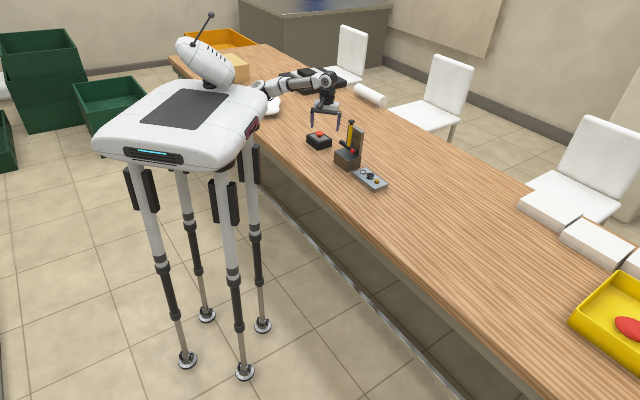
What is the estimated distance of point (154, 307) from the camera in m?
2.271

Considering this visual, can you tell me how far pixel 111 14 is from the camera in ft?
16.127

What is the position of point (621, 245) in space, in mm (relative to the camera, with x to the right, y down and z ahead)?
(1341, 202, 1705)

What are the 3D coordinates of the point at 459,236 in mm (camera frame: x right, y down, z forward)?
(648, 170, 1782)

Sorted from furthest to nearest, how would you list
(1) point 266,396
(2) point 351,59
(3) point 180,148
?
(2) point 351,59, (1) point 266,396, (3) point 180,148

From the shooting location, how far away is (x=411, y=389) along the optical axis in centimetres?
196.7

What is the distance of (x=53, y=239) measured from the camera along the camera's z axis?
2.665 meters

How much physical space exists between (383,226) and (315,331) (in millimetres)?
813

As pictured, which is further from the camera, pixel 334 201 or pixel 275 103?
pixel 275 103

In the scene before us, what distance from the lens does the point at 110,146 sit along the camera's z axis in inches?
43.99

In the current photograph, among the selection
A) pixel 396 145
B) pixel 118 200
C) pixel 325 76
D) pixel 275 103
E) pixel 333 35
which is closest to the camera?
pixel 325 76

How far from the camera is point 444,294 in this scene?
150.2 cm

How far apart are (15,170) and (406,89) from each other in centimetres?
452.2

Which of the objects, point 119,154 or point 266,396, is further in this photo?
point 266,396

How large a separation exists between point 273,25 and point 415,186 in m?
3.763

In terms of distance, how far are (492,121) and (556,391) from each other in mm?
4008

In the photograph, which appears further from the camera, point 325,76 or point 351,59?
point 351,59

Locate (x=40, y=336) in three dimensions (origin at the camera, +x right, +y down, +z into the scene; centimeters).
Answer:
(-151.8, 74.2, 208.2)

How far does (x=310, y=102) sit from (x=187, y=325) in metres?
1.765

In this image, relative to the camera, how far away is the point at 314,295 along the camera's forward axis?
2.408 meters

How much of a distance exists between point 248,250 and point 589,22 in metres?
3.919

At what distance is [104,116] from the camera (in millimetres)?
3328

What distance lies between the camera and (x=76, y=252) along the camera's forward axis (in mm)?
2581
